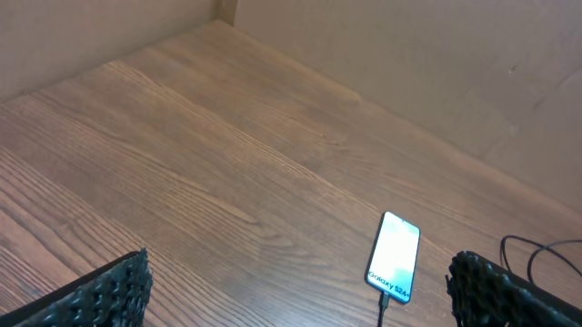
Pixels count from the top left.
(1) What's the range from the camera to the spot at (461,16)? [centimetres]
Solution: It's about 65 cm away.
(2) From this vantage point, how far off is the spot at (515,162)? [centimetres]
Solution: About 78 cm from the camera.
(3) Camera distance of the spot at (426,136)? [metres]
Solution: 0.81 m.
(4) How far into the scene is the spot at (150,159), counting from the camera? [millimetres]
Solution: The depth is 492 mm.
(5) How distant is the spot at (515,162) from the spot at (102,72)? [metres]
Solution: Close to 1.02 m.
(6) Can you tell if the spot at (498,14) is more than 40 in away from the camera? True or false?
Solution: false
